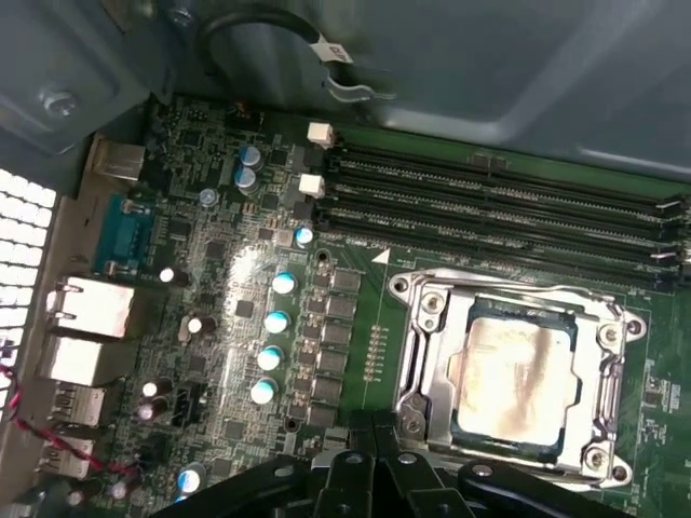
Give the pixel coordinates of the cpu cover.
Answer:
(420, 345)

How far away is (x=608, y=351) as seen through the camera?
162mm

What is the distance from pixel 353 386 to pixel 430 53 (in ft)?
0.393

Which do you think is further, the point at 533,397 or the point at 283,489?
the point at 533,397

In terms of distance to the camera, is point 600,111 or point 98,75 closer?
point 98,75

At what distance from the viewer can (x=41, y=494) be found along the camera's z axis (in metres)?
0.143

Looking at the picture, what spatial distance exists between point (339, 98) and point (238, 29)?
1.77 inches

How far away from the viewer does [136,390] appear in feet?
0.534

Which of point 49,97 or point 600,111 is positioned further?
point 600,111

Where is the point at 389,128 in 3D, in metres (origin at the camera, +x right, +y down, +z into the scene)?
(0.019, -0.056, 0.178)

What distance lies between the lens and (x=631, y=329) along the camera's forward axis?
0.556ft

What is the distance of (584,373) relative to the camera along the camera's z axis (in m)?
0.160

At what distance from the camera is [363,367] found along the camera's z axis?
0.545 feet

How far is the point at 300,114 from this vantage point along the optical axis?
0.181m

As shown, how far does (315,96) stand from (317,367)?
4.07 inches

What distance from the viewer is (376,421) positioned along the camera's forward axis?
0.477 feet

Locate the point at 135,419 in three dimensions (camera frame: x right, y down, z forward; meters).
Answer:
(-0.078, 0.059, 0.161)
